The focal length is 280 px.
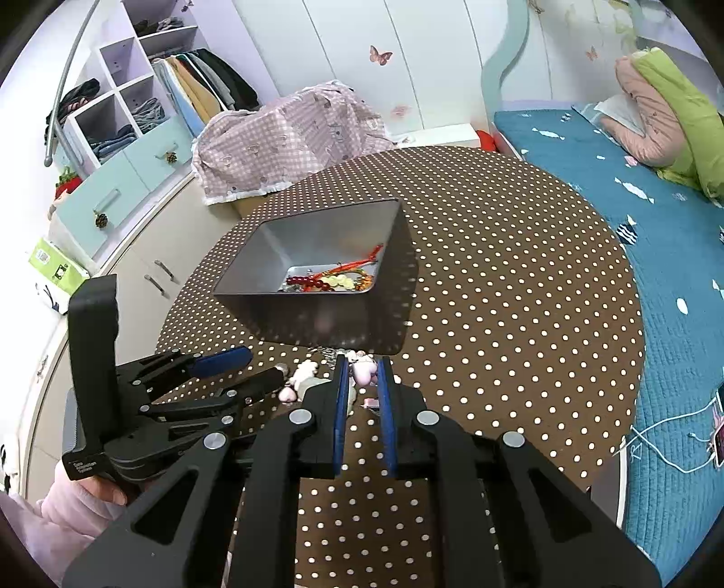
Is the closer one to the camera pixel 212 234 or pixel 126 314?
pixel 126 314

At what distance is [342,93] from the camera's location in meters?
1.047

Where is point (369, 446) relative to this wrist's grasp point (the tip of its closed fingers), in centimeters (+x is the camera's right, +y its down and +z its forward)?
(0.4, 5.8, 2.6)

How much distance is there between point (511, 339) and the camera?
6.63 inches

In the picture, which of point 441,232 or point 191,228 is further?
point 191,228

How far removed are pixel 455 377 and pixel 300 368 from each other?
4.41 inches

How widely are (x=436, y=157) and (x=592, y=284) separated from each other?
0.299 meters

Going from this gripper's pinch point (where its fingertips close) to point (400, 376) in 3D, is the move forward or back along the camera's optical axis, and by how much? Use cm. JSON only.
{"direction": "forward", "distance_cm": 5.2}

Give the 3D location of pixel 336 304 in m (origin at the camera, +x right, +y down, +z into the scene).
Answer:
(-0.014, 0.006, 0.161)

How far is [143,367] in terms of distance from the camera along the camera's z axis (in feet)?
0.557

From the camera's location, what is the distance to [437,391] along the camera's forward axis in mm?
165

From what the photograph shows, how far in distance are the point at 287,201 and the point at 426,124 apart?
1.295 meters

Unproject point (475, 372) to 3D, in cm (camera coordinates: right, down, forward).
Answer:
(7.3, 4.9, 16.4)

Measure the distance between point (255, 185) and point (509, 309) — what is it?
3.564ft

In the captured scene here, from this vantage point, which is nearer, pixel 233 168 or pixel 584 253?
pixel 584 253

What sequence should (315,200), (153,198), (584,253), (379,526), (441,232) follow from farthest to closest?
1. (153,198)
2. (315,200)
3. (441,232)
4. (584,253)
5. (379,526)

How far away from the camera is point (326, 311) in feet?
0.556

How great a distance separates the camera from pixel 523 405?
5.40 inches

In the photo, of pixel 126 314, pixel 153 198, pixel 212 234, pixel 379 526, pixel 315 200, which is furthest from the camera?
pixel 212 234

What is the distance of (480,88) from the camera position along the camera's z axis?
1.085m

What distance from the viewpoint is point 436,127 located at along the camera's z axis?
1.331 meters

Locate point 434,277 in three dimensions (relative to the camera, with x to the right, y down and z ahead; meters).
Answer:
(0.061, -0.015, 0.228)

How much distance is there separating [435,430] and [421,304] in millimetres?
152

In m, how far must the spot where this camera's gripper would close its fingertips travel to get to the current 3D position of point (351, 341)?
0.065

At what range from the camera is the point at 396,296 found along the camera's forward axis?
0.184 m

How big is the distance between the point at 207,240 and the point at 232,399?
3.514ft

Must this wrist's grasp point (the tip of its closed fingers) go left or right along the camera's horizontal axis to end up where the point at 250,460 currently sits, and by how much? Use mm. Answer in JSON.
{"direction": "left", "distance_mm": 30}
